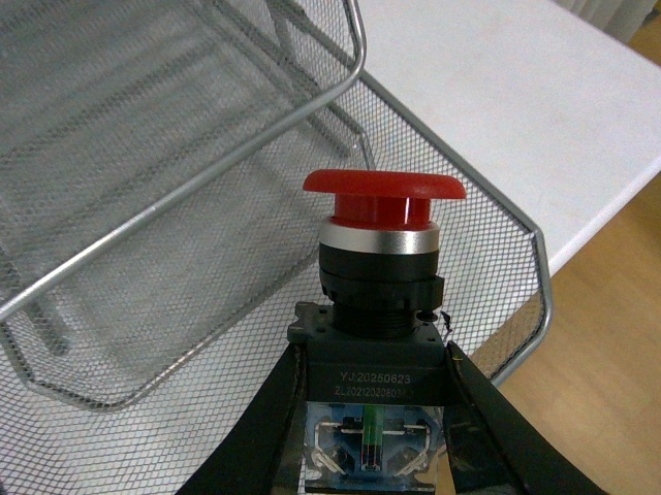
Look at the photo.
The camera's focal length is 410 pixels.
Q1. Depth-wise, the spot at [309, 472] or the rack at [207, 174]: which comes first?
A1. the spot at [309, 472]

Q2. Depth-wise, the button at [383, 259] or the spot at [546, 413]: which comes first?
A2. the button at [383, 259]

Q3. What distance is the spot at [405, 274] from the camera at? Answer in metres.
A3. Around 0.091 m.

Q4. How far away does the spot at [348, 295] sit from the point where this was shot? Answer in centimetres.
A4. Estimated at 9.4 cm.

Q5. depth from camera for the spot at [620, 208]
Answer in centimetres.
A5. About 34.3 cm.

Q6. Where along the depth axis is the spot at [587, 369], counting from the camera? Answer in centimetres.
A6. Depth: 96.7 cm.

